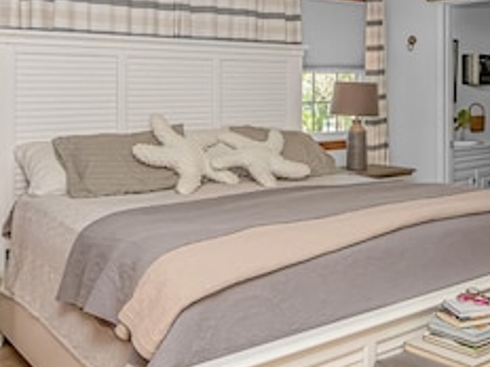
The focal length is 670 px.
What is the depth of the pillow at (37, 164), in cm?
355.8
